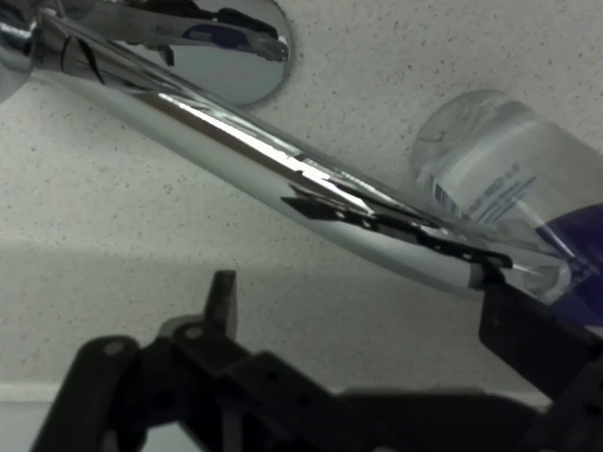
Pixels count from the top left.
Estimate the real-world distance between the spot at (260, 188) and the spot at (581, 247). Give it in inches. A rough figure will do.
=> 6 inches
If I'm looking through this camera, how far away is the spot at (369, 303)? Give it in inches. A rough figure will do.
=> 13 inches
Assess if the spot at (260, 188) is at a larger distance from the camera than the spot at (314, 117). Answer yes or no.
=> no
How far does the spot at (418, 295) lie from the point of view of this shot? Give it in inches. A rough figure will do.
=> 14 inches
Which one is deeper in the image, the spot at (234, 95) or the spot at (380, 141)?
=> the spot at (380, 141)
